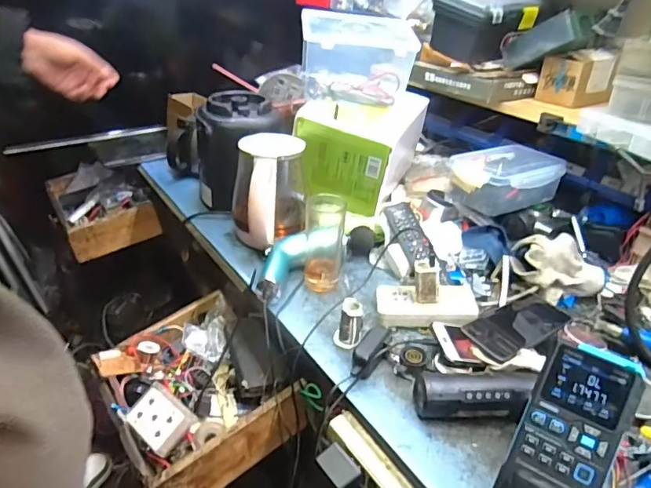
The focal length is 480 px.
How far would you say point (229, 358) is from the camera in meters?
0.815

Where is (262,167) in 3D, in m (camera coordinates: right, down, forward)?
(-0.106, -0.130, 0.818)

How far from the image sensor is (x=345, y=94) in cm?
93.7

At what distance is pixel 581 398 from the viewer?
0.472m

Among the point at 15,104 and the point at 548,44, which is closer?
the point at 548,44

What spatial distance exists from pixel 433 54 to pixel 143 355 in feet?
2.799

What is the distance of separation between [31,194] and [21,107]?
0.301 m

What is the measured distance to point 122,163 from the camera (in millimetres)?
1318

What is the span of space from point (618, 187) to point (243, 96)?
76.0 centimetres

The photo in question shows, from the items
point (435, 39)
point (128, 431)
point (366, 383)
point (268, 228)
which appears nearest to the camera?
point (366, 383)

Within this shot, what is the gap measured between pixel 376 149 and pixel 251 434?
516 mm

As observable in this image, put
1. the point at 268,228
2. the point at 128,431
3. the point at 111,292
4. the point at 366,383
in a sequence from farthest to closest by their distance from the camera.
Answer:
the point at 111,292
the point at 268,228
the point at 128,431
the point at 366,383

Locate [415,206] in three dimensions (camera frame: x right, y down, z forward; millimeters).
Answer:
(178, -73, 951)

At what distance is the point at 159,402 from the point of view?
72.5 cm

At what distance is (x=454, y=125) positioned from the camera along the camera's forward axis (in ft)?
3.891

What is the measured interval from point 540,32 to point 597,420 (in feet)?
2.446

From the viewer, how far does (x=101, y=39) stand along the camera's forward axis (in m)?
1.566

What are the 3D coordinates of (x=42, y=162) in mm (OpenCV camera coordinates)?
(-999, -287, 1705)

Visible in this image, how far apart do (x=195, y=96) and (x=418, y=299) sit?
36.49 inches

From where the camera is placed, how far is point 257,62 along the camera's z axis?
1797mm

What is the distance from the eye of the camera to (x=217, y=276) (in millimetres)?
1011

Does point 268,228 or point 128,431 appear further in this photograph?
point 268,228

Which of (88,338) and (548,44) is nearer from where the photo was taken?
(548,44)
